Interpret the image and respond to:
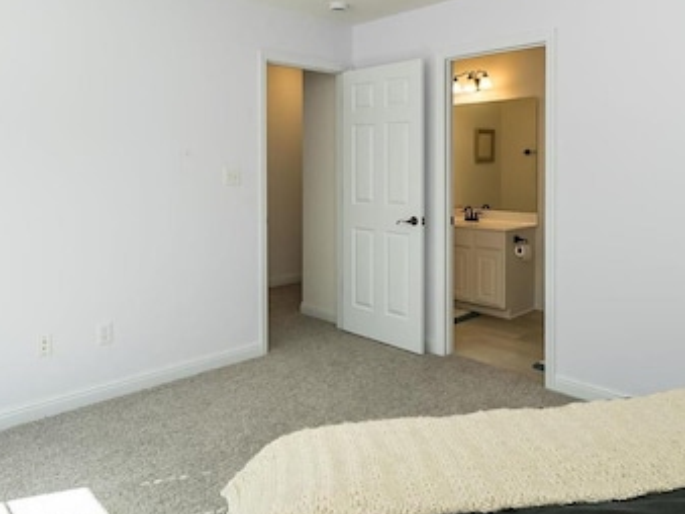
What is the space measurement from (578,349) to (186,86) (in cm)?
275

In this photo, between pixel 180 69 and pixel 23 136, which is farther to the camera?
pixel 180 69

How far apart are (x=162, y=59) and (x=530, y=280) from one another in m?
3.61

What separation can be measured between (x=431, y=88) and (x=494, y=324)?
2076mm

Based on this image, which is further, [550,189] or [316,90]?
[316,90]

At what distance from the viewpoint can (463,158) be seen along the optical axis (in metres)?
5.57

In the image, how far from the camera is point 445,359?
3.95 meters

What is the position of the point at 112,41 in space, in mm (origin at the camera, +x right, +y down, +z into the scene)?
(-1271, -1191, 3074)

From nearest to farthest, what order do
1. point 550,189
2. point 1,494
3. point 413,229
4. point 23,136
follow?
point 1,494 → point 23,136 → point 550,189 → point 413,229

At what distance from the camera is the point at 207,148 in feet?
11.7

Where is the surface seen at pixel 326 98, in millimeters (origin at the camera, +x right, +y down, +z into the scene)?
(-137, -1332, 4715)

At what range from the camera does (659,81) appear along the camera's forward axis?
9.37ft

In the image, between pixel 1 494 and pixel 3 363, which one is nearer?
pixel 1 494

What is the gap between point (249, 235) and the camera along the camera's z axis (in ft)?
12.6

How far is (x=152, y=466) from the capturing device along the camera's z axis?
2.54 meters

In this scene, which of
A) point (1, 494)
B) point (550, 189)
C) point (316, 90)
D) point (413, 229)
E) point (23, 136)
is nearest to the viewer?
point (1, 494)

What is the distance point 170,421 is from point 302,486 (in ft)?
6.38

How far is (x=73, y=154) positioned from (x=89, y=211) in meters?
0.31

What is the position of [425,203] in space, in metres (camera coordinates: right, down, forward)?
(0.57, -0.38, 3.97)

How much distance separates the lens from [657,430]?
148 centimetres

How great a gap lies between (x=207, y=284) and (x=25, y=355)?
109 cm

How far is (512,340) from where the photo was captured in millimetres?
4409

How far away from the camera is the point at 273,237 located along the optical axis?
6372mm
